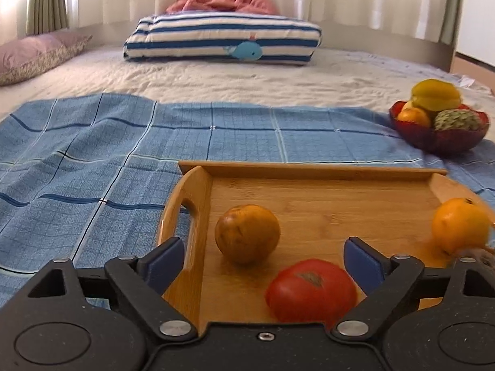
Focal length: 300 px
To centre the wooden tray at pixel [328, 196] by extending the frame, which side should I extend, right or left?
right
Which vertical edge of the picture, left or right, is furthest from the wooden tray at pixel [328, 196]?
left
